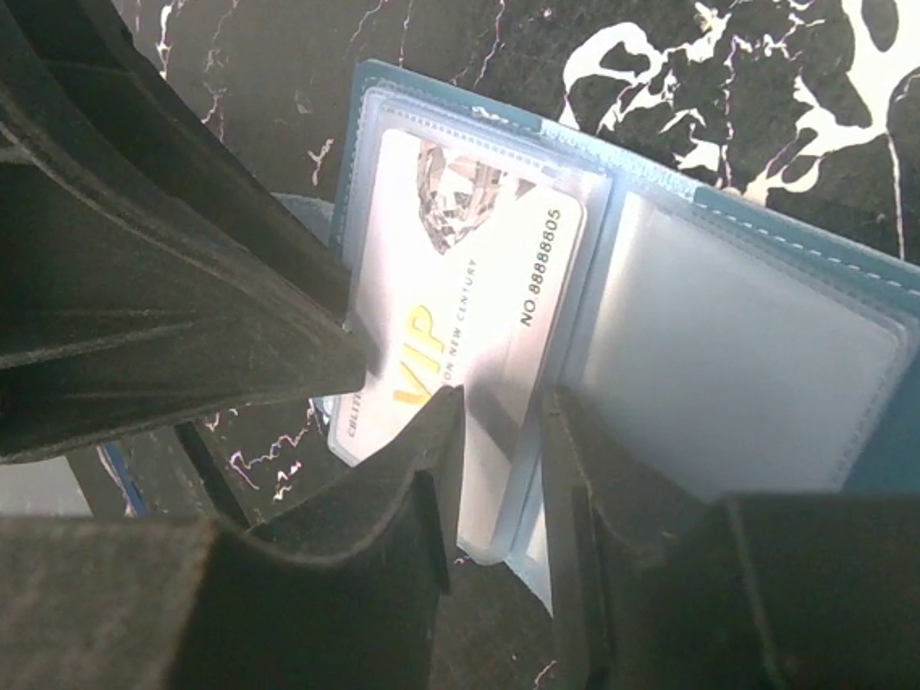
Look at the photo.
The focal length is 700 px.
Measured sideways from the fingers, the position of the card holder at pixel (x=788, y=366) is 4.9 centimeters right.
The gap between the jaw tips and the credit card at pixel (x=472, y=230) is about 3.7 centimeters.
